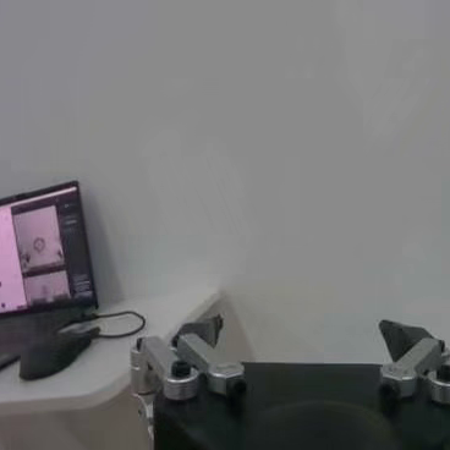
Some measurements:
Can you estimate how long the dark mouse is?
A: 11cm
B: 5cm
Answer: A
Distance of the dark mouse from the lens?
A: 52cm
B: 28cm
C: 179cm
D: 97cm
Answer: A
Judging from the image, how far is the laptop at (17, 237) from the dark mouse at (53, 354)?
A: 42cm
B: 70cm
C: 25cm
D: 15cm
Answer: A
